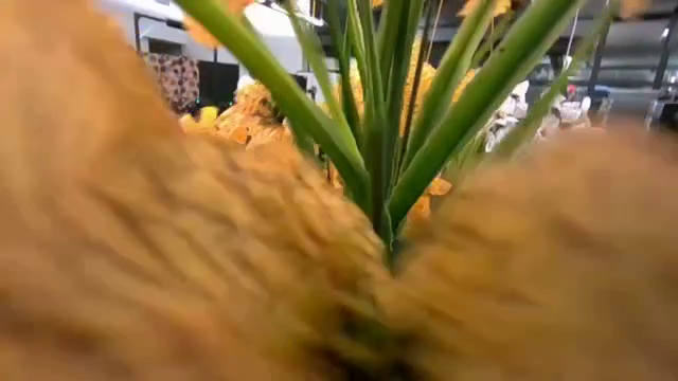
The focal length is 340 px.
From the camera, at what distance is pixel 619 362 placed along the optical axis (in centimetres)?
3.6
